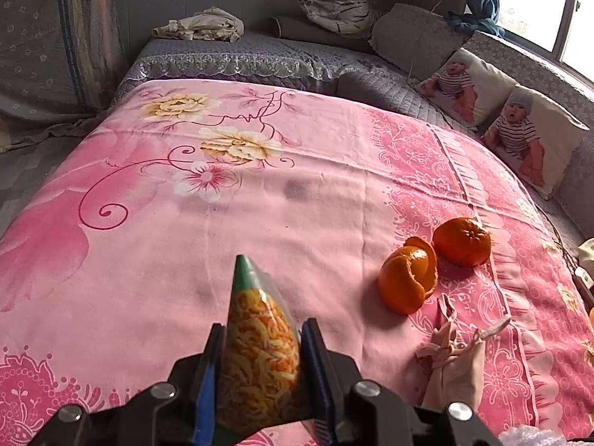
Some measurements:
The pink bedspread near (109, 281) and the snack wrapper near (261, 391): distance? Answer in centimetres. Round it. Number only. 17
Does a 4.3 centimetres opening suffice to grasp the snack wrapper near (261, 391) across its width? Yes.
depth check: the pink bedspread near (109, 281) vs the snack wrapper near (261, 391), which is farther pink bedspread
